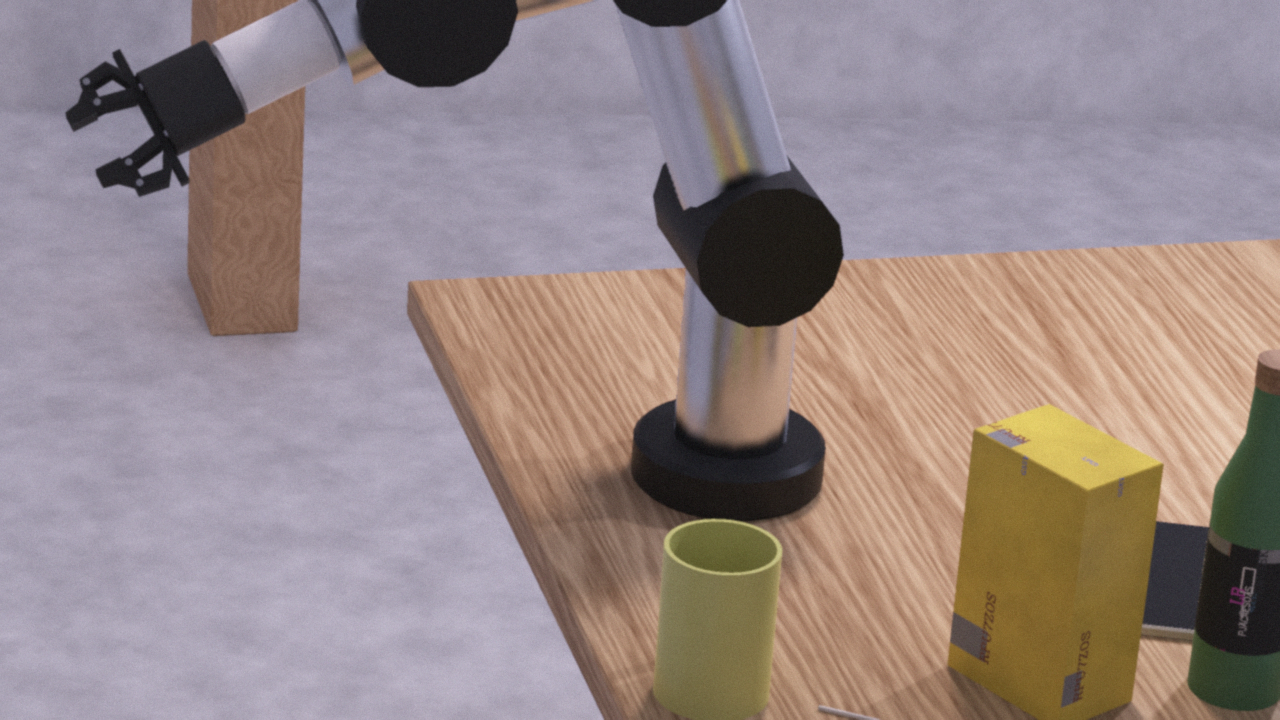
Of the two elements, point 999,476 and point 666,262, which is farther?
point 666,262

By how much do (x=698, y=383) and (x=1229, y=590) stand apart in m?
0.41

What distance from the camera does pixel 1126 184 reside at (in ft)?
16.72

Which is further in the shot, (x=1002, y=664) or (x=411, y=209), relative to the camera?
(x=411, y=209)

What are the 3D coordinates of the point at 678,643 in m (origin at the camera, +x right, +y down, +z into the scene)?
(0.024, 0.174, 2.427)

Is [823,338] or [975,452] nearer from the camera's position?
[975,452]

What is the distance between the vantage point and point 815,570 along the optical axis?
2629mm

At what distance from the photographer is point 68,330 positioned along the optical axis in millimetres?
4496

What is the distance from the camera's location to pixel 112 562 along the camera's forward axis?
157.78 inches

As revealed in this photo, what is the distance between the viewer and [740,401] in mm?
2673

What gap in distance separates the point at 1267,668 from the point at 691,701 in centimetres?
36.6

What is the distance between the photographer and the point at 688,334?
8.779 ft

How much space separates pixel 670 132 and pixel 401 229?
7.367ft

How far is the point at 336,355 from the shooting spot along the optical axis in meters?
4.48

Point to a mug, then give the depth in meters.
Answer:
(717, 619), 2.410 meters

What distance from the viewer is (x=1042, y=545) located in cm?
242.7

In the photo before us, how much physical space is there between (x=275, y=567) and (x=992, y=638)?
1.65 m

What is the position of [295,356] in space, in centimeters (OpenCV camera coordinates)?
(-38.9, -0.4, 447.3)
